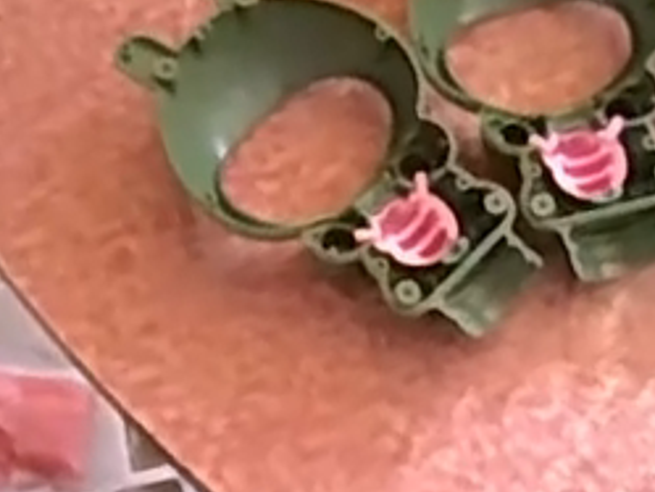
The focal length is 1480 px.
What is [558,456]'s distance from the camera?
0.325m

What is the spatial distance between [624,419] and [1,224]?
15.3cm

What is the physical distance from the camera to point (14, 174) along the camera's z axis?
0.360 metres

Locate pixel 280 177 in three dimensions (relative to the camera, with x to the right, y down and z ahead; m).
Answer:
(-0.011, -0.016, 0.357)

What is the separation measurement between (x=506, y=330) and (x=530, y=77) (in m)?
0.067

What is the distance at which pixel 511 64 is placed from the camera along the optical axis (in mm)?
366

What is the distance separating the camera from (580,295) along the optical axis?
1.116 feet

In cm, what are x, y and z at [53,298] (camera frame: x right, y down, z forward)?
(-6.4, 1.2, 34.5)

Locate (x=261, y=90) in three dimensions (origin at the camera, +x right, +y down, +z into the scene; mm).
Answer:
(-16, -37, 351)

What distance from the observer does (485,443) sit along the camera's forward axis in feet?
1.071

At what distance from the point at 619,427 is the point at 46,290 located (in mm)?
135

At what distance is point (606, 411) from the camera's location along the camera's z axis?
328 millimetres

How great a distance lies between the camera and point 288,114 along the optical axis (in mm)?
363

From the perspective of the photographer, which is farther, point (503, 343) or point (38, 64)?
point (38, 64)

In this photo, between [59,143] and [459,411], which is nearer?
[459,411]

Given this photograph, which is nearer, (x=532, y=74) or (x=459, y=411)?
(x=459, y=411)

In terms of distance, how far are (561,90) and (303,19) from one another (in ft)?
0.215

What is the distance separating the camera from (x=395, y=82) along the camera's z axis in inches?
13.74

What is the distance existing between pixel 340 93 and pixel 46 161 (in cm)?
7.4

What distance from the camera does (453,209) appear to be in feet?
1.099

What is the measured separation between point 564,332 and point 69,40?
14.3 centimetres
